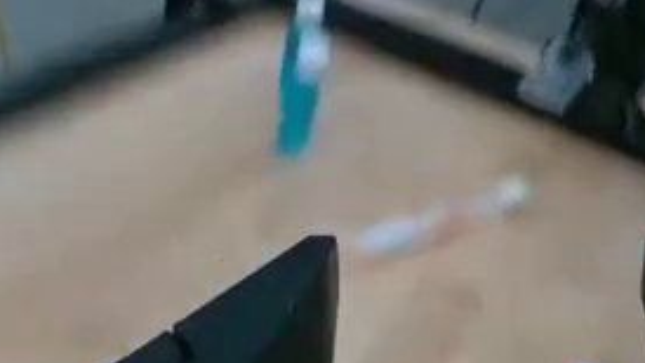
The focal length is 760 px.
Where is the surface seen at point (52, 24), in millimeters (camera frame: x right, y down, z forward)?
(-884, -524, 2625)

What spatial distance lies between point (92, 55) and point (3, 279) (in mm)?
251

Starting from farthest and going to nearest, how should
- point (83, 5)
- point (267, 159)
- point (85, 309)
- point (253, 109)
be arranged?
point (83, 5) → point (253, 109) → point (267, 159) → point (85, 309)

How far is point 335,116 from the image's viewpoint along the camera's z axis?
0.674 m

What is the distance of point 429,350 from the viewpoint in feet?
1.508

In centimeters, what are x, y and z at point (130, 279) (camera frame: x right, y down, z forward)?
(-11.0, 5.6, 46.8)

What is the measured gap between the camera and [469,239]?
559 millimetres

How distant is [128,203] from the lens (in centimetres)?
52.5

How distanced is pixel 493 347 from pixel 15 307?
27.3cm

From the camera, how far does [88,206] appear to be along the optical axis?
1.694ft

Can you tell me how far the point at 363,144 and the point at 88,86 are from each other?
8.88 inches

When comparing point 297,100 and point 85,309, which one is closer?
point 85,309

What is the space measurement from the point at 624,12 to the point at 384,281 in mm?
227

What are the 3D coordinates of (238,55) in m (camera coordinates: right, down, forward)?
(-0.077, -0.120, 0.735)

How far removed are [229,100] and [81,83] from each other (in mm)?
117

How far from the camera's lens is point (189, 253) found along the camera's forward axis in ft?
1.627

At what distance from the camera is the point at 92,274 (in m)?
0.466

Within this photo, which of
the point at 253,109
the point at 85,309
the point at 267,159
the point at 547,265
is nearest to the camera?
the point at 85,309

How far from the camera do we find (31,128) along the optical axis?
0.575 meters

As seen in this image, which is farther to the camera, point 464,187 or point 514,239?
point 464,187

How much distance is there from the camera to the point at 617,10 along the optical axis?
0.433 meters

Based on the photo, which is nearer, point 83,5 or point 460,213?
point 460,213

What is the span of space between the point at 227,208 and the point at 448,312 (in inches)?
6.56
